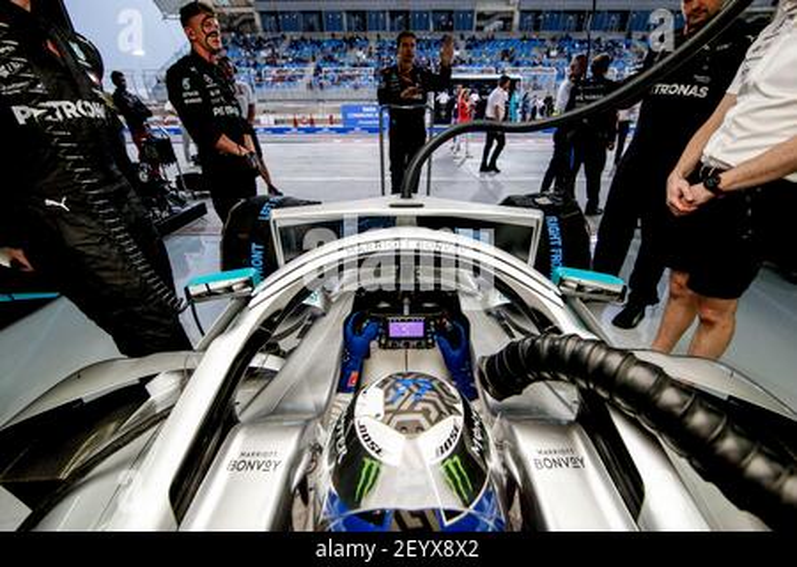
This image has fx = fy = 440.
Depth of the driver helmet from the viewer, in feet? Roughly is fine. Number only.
3
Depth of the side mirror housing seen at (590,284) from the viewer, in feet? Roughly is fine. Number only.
4
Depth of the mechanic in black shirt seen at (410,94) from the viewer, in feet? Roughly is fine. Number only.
12
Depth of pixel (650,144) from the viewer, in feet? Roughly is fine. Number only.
7
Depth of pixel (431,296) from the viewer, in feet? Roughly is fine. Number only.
5
